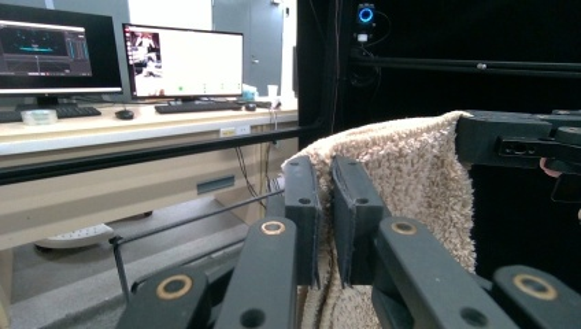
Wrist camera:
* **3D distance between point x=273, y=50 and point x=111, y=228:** 4.16 meters
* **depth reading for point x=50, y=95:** 1.33 meters
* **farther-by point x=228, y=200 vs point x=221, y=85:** 0.27 meters
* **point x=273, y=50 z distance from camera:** 5.01 meters
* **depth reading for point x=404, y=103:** 1.32 meters
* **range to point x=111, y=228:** 1.60 meters
